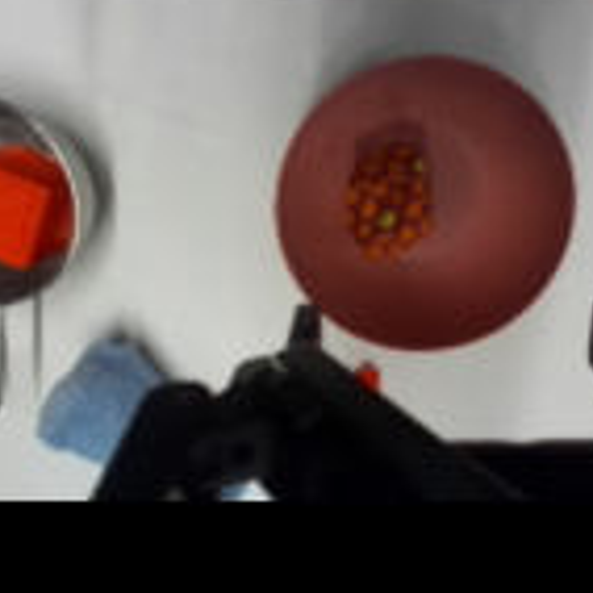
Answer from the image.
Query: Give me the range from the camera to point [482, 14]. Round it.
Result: Close to 0.30 meters.
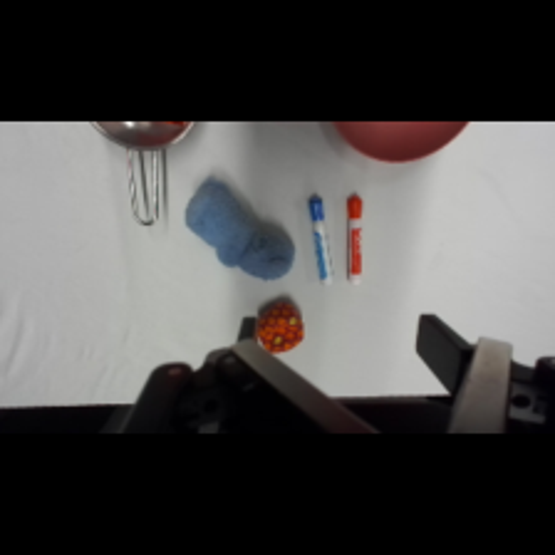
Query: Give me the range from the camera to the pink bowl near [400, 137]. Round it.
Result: Close to 0.36 meters.
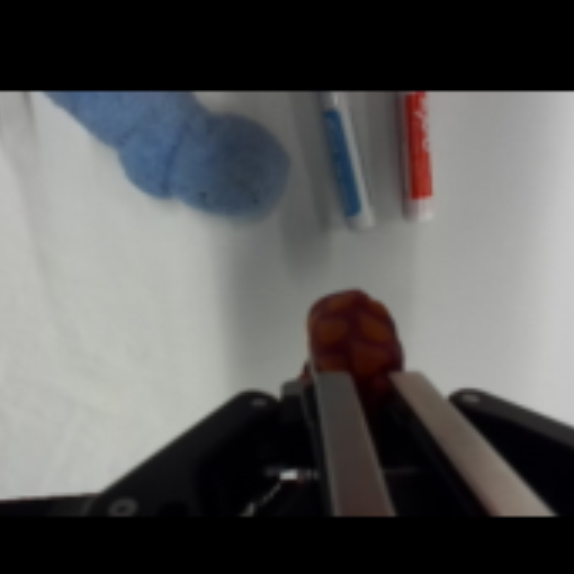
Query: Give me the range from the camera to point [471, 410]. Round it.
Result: Close to 0.11 meters.
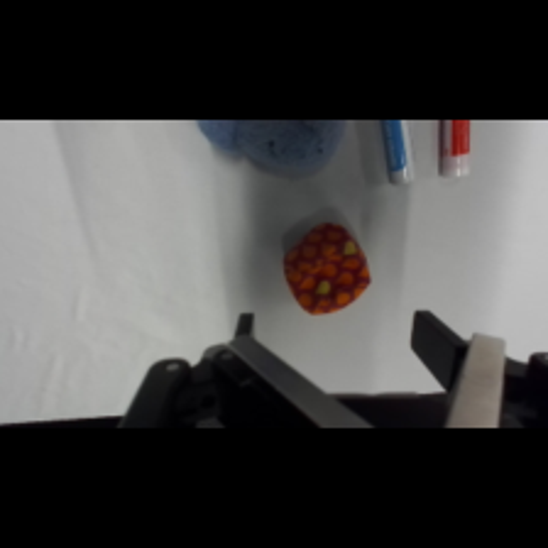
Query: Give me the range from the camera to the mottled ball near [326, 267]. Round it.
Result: Close to 0.22 meters.
